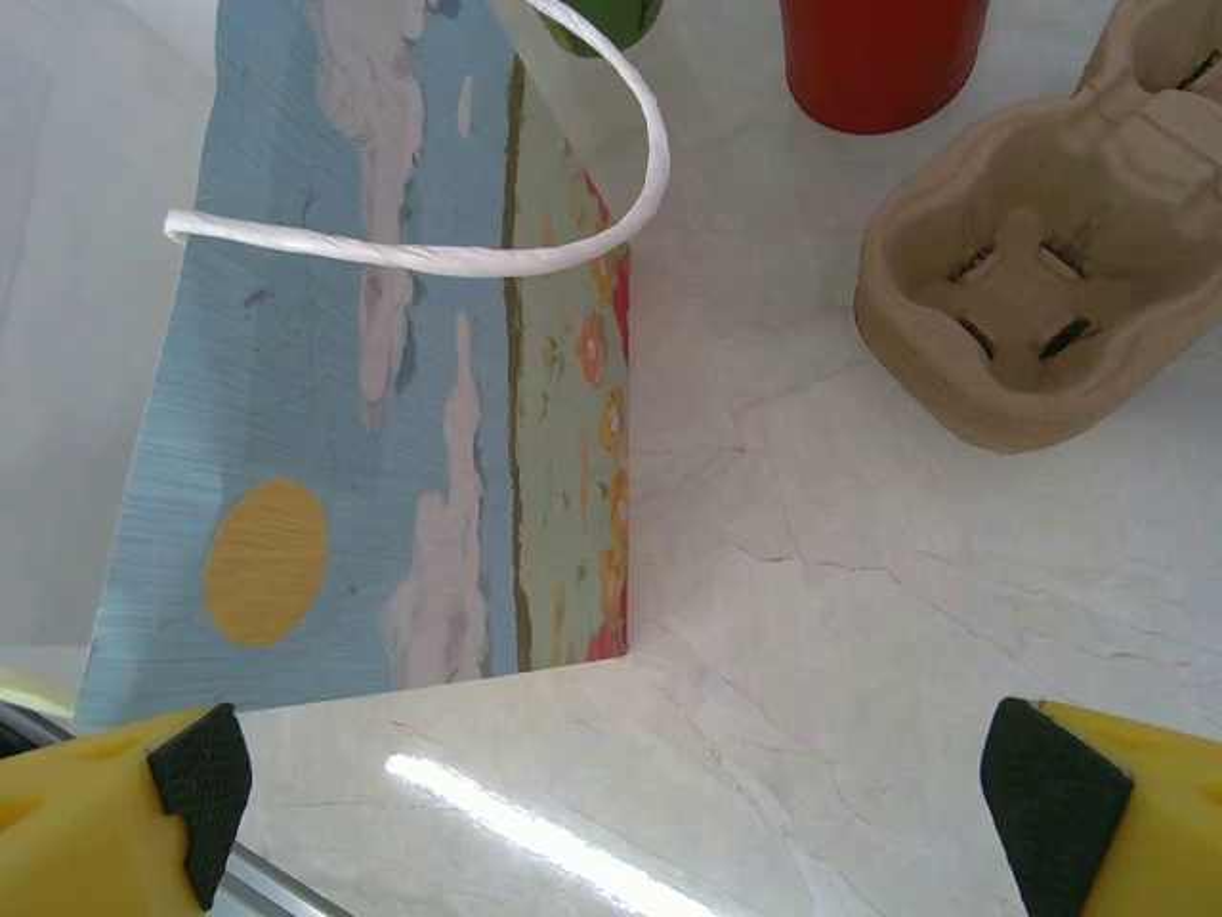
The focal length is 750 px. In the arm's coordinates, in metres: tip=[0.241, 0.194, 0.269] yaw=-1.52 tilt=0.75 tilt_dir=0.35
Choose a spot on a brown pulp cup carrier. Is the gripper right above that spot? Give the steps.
Brown pulp cup carrier: at (1041, 268)
Where the gripper would land: (763, 676)
Error right in the image ≈ 0.120 m
Error up in the image ≈ 0.154 m
Image right, in the arm's axes = (cos(yaw), sin(yaw)) = (cos(-1.52), sin(-1.52)) = (0.051, -0.999)
Image up, in the arm's axes = (-sin(yaw), cos(yaw)) = (0.999, 0.051)
Move = error right * image right + error up * image up = 0.120 * (0.051, -0.999) + 0.154 * (0.999, 0.051) = (0.160, -0.112) m
Goal = tip + move = (0.241, 0.194) + (0.160, -0.112) = (0.401, 0.082) m
Length of the move = sqrt(0.160^2 + (-0.112)^2) = 0.195 m
Lined up (within 0.02 m)? 0.195 >= 0.02, so no
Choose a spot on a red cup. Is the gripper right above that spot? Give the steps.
Red cup: at (871, 65)
Where the gripper would land: (763, 676)
Error right in the image ≈ 0.066 m
Error up in the image ≈ 0.259 m
Image right, in the arm's axes = (cos(yaw), sin(yaw)) = (cos(-1.52), sin(-1.52)) = (0.051, -0.999)
Image up, in the arm's axes = (-sin(yaw), cos(yaw)) = (0.999, 0.051)
Move = error right * image right + error up * image up = 0.066 * (0.051, -0.999) + 0.259 * (0.999, 0.051) = (0.262, -0.053) m
Goal = tip + move = (0.241, 0.194) + (0.262, -0.053) = (0.503, 0.141) m
Length of the move = sqrt(0.262^2 + (-0.053)^2) = 0.267 m
Lined up (within 0.02 m)? 0.267 >= 0.02, so no
